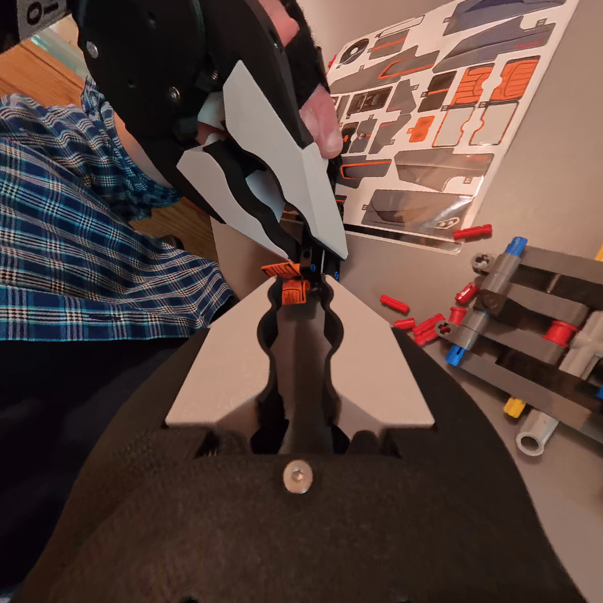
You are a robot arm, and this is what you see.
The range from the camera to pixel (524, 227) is 4in.
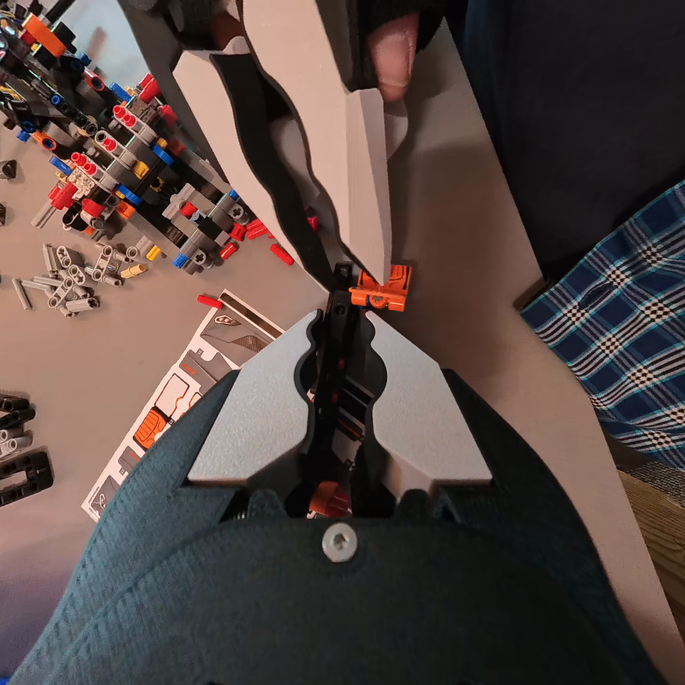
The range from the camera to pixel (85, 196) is 6in.
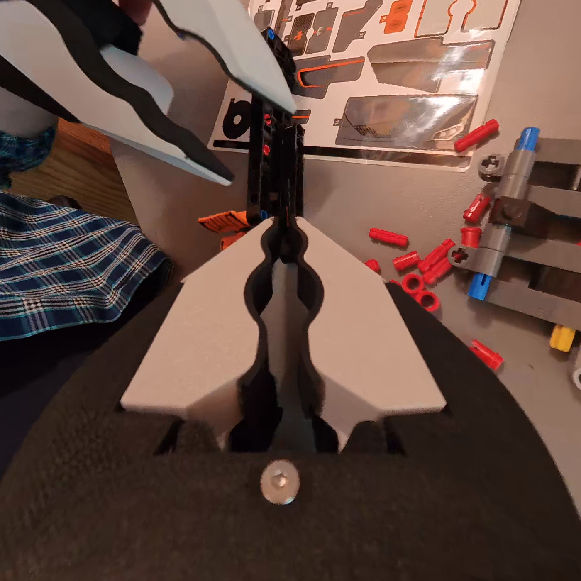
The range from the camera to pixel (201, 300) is 4in.
